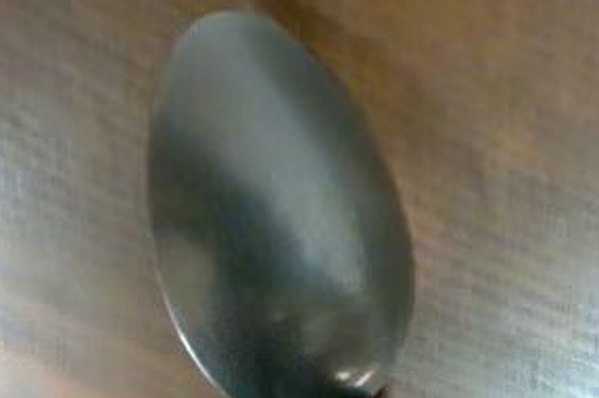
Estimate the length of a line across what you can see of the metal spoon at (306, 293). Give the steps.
Physical size ≈ 3.3 cm
Edges: (181, 333), (411, 260)
Size in the image = √((411 − 181)² + (333 − 260)²) = 241 px
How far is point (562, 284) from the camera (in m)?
0.085
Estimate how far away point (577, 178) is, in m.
0.079
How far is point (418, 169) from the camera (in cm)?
8.0
